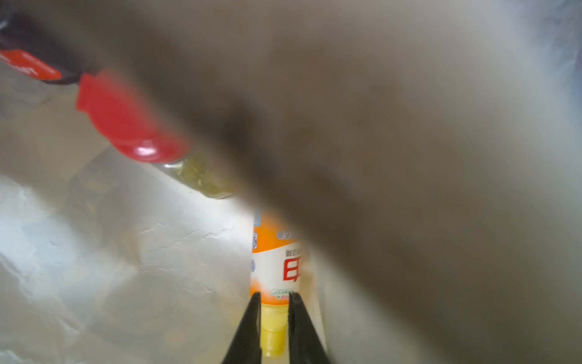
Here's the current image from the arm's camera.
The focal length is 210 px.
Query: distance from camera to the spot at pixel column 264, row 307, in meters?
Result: 0.156 meters
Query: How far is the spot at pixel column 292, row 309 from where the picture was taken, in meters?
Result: 0.081 meters
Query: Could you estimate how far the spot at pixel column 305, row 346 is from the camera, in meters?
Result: 0.065 meters
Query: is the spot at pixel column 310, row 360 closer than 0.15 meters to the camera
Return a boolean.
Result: true
